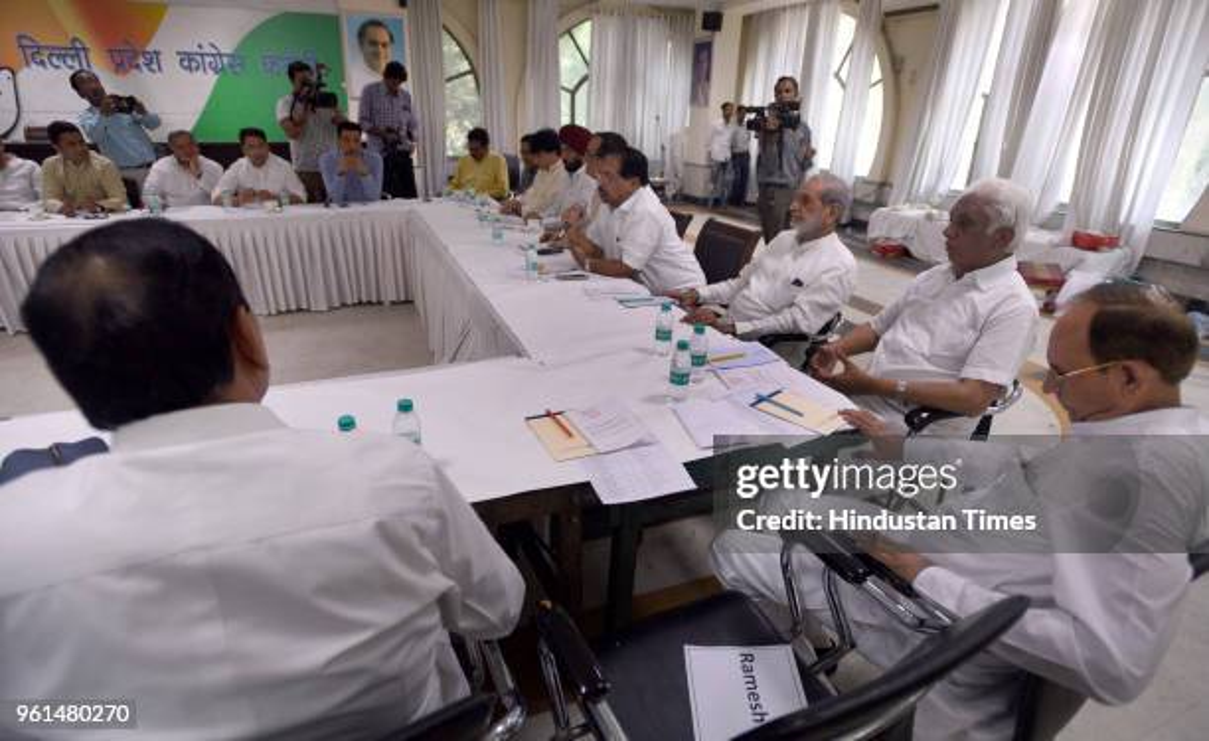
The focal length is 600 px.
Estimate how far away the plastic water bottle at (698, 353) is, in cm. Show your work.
Edge pixels: (698, 323), (698, 383)
Physical size ≈ 18.3 cm
Size in the image = 383 − 323 = 60 px
Distance from the camera = focal length × physical size ÷ size in the image = 600 × 18.3 ÷ 60 = 183.0 cm
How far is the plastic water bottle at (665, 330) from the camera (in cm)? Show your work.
Edge pixels: (667, 300), (661, 353)
Physical size ≈ 17.9 cm
Size in the image = √((667 − 661)² + (353 − 300)²) = 53 px
Distance from the camera = focal length × physical size ÷ size in the image = 600 × 17.9 ÷ 53 = 202.6 cm
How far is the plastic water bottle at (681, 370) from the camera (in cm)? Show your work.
Edge pixels: (682, 339), (678, 401)
Physical size ≈ 17.5 cm
Size in the image = √((682 − 678)² + (401 − 339)²) = 62 px
Distance from the camera = focal length × physical size ÷ size in the image = 600 × 17.5 ÷ 62 = 169.4 cm
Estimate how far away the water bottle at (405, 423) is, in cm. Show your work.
Edge pixels: (409, 397), (409, 441)
Physical size ≈ 10.2 cm
Size in the image = 441 − 397 = 44 px
Distance from the camera = focal length × physical size ÷ size in the image = 600 × 10.2 ÷ 44 = 139.1 cm
